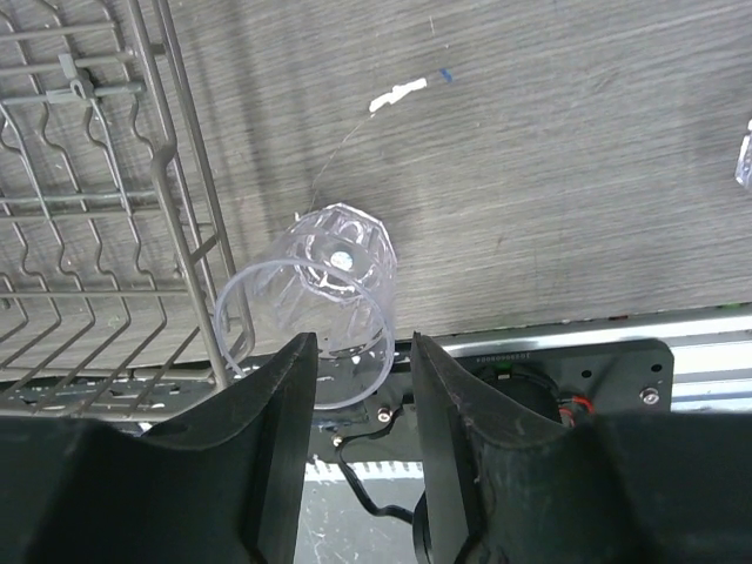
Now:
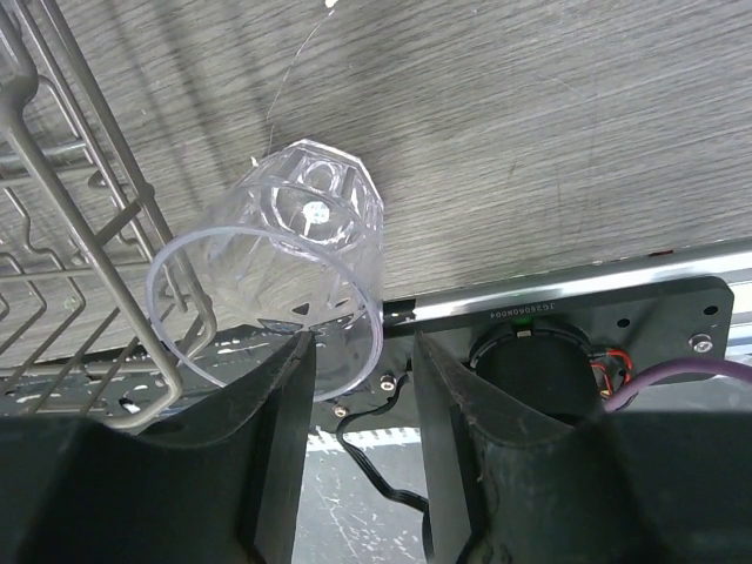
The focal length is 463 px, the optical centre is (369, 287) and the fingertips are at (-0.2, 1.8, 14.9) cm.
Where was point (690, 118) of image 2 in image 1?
[634, 214]
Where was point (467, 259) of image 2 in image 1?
[460, 310]
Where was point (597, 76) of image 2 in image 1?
[565, 178]
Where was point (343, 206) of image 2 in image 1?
[368, 253]
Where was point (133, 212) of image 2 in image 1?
[211, 245]
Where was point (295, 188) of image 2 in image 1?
[332, 237]
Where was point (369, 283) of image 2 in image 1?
[387, 314]
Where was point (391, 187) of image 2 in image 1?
[404, 246]
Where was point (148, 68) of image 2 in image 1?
[227, 140]
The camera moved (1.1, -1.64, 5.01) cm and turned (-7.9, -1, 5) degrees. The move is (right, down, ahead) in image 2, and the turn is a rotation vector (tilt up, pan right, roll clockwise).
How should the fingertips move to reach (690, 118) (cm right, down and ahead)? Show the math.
In image 1: (634, 214)
Lens distortion: small
Corrected for the turn = (634, 214) rotated by (7.9, 1, -5) degrees = (644, 121)
Shift in x = 644 - 690 = -46 px
Pixels from centre = 644 - 369 = 275 px
Depth = (focal length · move right - pixels from centre · move ahead) / shift = (463 · 1.1 - 275 · 5.01) / (-46) = (509.3 - 1377.75) / (-46) = -868.45 / (-46) = 18.9 cm
Right of the camera ≈ 13.3 cm
Down from the camera ≈ -7.0 cm
Offset = (right, down, depth) - fingertips = (13.3, -7.0, 18.9) - (-0.2, 1.8, 14.9) = (13.5, -8.8, 4.0) cm
Between the fingers? no
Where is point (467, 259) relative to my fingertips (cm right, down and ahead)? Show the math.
In image 1: (460, 310)
Lens distortion: small
Corrected for the turn = (460, 310) rotated by (7.9, 1, -5) degrees = (468, 238)
Shift in y = 238 - 259 = -21 px
Pixels from centre = 238 - 287 = -49 px
Depth = (focal length · move down - pixels from centre · move ahead) / shift = (463 · (-1.64) - (-49) · 5.01) / (-21) = (-759.32 - (-245.49)) / (-21) = -513.83 / (-21) = 24.5 cm
Right of the camera = (x - centre x) · depth / focal length = (467 - 369) · 24.5 / 463 = 5.2 cm
Down from the camera = (y - centre y) · depth / focal length = (259 - 287) · 24.5 / 463 = -1.5 cm
Offset = (right, down, depth) - fingertips = (5.2, -1.5, 24.5) - (-0.2, 1.8, 14.9) = (5.4, -3.3, 9.6) cm
Between the fingers? no
